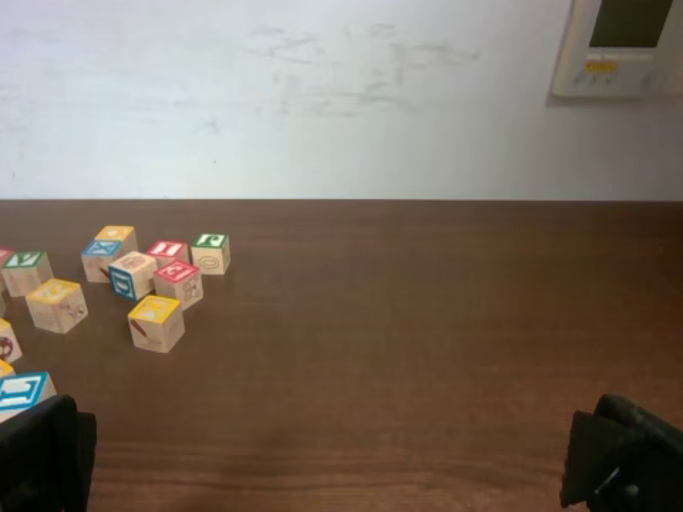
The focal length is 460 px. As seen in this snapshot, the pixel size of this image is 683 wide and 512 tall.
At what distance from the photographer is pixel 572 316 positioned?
0.426m

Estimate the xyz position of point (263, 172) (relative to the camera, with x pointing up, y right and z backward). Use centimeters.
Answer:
(11.0, -10.3, -60.3)

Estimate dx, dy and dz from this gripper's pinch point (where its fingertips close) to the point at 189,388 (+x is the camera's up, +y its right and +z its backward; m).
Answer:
(-0.060, -0.100, -0.225)

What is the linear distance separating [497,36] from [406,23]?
110 mm

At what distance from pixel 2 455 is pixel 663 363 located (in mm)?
437

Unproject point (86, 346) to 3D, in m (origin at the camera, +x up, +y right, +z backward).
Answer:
(-0.072, -0.202, -0.351)

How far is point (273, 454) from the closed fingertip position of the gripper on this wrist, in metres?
0.206

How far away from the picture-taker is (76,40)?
0.500 m

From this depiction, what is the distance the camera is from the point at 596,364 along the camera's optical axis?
0.370 metres

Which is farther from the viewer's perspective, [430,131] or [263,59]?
[430,131]

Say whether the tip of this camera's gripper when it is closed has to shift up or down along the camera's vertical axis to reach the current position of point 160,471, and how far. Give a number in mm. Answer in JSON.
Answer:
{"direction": "down", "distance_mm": 92}

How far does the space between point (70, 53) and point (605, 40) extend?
61.9cm

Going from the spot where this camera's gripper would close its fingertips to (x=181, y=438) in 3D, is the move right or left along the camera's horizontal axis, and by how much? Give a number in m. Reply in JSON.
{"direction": "left", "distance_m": 0.094}

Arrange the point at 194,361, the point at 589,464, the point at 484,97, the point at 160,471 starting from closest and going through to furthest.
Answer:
1. the point at 589,464
2. the point at 160,471
3. the point at 194,361
4. the point at 484,97

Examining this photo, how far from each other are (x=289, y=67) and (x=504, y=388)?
41.7cm

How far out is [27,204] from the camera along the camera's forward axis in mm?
572

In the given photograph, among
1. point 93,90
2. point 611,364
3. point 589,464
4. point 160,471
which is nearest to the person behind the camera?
point 589,464

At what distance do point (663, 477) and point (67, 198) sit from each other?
0.675 meters

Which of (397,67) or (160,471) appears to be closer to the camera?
(160,471)

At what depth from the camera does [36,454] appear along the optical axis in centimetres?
7.2

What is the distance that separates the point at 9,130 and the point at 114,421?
44.9 centimetres

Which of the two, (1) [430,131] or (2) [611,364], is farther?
(1) [430,131]

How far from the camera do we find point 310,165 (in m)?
0.606

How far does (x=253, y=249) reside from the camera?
19.73 inches

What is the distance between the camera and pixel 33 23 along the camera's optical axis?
0.486 metres

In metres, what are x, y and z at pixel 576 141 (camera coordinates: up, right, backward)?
(0.151, 0.308, -0.626)

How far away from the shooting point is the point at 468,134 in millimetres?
606
